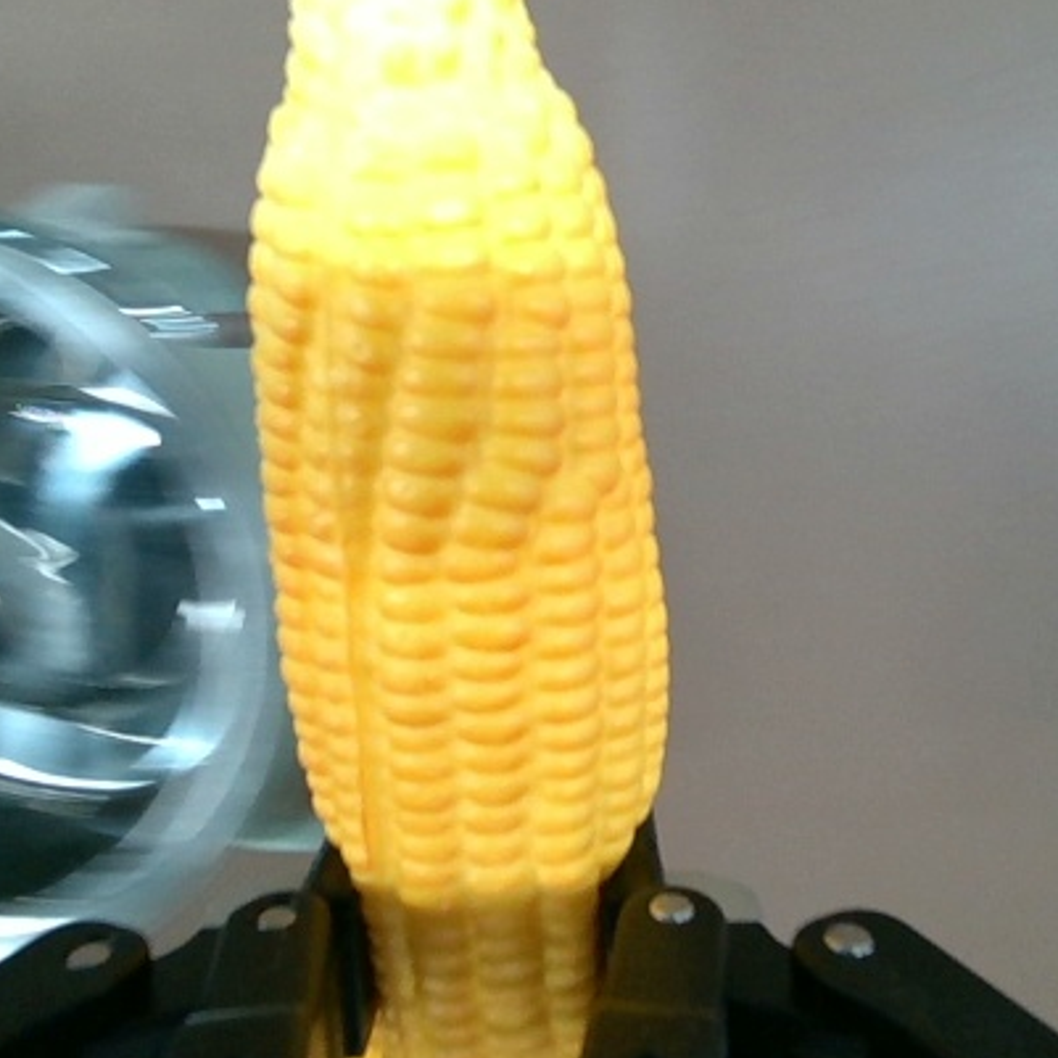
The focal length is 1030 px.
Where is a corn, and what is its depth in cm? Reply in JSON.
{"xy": [441, 310], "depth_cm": 9.8}
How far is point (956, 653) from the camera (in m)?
0.407
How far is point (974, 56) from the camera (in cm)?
37.7
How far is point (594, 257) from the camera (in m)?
0.102
